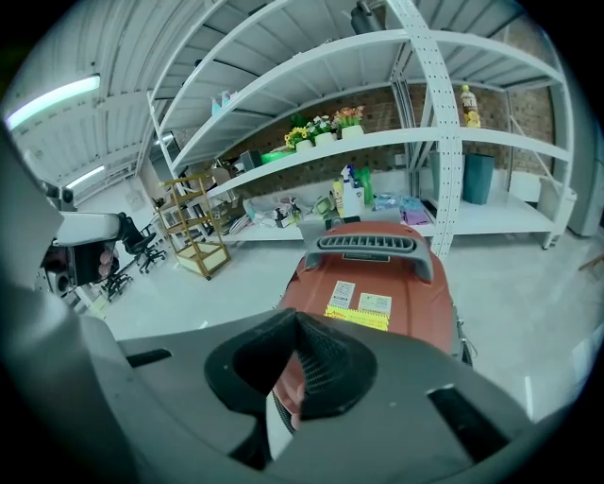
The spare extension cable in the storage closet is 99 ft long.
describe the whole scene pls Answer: The gripper is in the foreground, with a red machine with a grey handle and a yellow label just beyond it. Behind that are white metal shelves holding flowers, bottles and assorted items. A wooden rack and some dark office chairs are off to the left, under bright ceiling lights.
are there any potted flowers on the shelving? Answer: Yes, there are small potted flowers on one of the shelves.
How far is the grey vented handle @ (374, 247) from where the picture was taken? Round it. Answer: approx. 13cm
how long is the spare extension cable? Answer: 99 ft
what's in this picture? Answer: A fisheye view of an indoor workspace with a red machine with a grey handle in front of white metal shelving.
